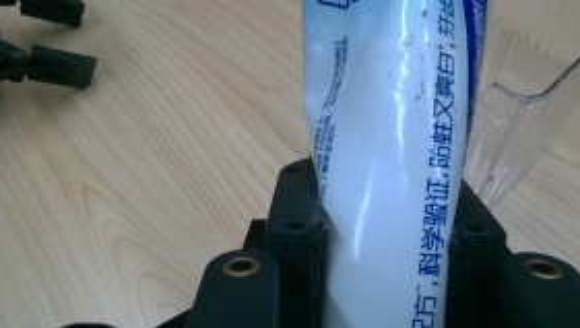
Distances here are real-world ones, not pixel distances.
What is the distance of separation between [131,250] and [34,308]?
0.184 ft

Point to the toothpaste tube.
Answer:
(399, 120)

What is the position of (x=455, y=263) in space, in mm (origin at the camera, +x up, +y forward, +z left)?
(-17, 75, -29)

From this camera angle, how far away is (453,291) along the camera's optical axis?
3.01 inches

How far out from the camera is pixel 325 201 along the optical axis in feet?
0.272

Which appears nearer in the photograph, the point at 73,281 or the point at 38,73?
the point at 73,281

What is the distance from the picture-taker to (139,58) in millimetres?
346

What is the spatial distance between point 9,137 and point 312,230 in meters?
0.311

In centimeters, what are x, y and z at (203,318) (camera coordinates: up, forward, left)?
(-2.1, 6.1, 1.2)

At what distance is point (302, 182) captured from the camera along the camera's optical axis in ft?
0.310

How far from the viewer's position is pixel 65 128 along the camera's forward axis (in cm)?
31.7

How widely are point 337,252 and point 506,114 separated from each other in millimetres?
102

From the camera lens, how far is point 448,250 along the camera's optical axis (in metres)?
0.076

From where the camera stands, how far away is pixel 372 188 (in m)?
0.076

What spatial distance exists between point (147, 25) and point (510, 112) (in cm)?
30.0

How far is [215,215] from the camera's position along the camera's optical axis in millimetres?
260

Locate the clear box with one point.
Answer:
(564, 38)

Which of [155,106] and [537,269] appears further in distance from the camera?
[155,106]
